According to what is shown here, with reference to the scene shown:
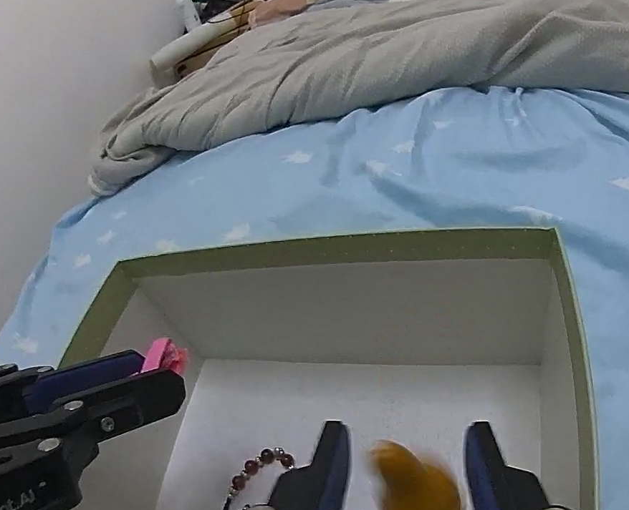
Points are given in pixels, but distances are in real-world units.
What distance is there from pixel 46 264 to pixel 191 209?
301 mm

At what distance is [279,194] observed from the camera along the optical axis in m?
0.463

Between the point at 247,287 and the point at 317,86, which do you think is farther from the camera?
the point at 317,86

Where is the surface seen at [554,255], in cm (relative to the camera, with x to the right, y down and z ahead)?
(9.4, -0.2, 15.5)

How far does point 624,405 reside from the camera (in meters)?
0.186

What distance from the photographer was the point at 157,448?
0.862 ft

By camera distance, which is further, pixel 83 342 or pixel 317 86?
pixel 317 86

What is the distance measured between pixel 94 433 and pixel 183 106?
612 millimetres

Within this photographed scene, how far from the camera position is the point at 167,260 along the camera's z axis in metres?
0.242

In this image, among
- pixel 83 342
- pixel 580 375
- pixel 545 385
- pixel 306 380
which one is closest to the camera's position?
pixel 580 375

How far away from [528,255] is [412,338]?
8.9cm

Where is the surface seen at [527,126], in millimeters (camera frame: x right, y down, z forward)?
(213, -142, 408)

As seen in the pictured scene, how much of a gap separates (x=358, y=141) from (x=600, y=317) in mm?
331

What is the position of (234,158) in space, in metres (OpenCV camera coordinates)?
(-0.109, -0.130, 0.579)

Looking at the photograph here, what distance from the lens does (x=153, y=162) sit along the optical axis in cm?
67.4

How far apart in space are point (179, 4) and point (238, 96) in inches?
44.44

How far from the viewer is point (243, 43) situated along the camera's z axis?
947 mm

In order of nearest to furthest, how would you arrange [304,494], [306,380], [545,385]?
[304,494] → [545,385] → [306,380]

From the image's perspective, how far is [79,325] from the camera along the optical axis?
0.225 metres

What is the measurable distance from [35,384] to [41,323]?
1.349ft

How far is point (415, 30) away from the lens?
522mm

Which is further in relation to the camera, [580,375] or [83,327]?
[83,327]

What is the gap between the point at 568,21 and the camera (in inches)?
15.90
